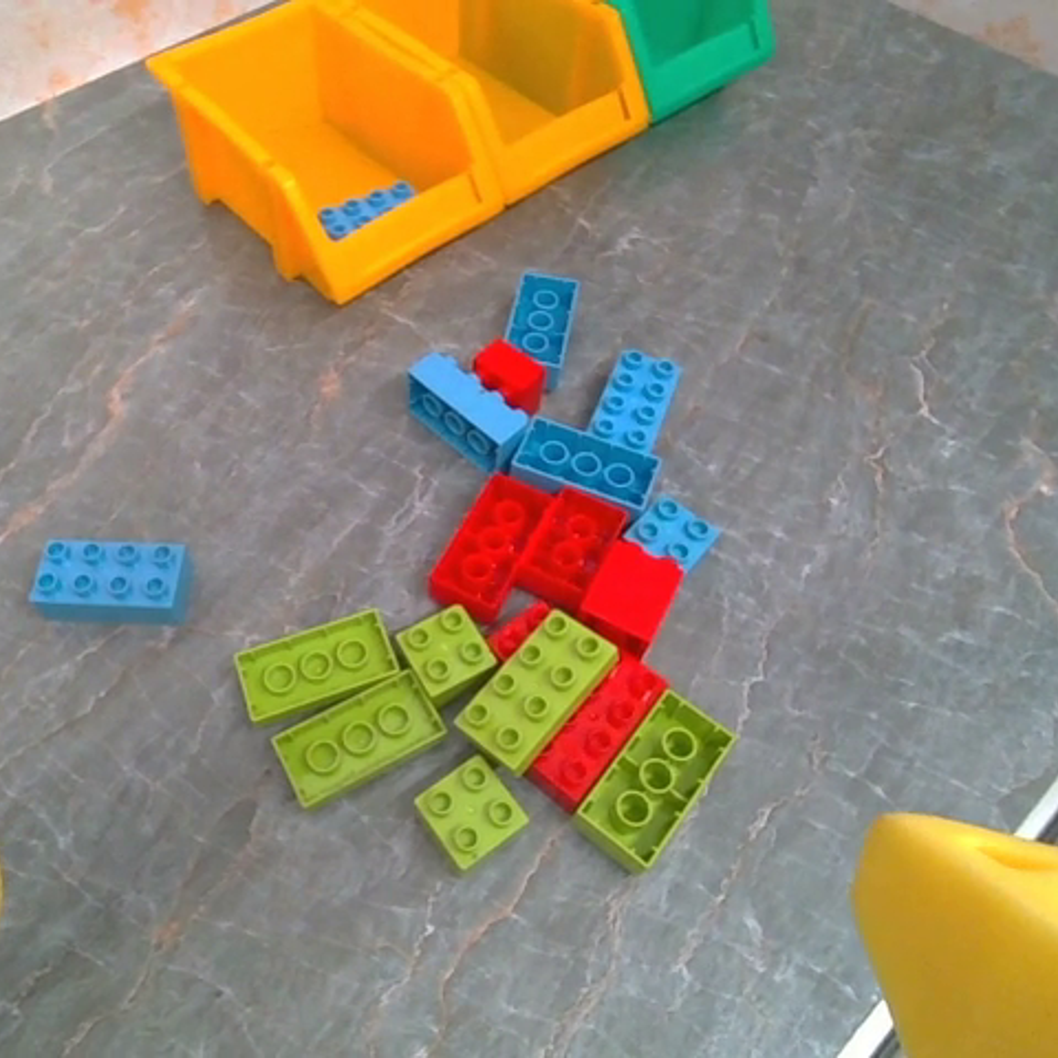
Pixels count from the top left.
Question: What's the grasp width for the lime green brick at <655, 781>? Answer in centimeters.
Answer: 3.3 centimeters

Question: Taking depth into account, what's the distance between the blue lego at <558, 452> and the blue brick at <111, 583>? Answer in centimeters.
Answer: 21.2 centimeters

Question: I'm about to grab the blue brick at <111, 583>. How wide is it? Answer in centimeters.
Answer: 3.5 centimeters

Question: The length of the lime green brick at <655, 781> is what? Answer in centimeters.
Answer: 6.7 centimeters

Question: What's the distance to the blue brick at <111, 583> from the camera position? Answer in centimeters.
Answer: 37.6 centimeters

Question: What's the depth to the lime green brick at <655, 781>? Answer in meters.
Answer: 0.339 meters

